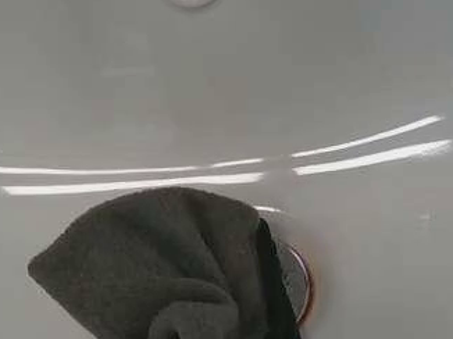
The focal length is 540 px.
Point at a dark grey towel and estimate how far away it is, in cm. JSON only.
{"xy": [146, 271], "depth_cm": 20.2}
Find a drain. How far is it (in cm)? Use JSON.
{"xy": [300, 282], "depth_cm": 22.9}
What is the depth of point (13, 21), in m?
0.233
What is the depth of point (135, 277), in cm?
20.1
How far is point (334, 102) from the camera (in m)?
0.226
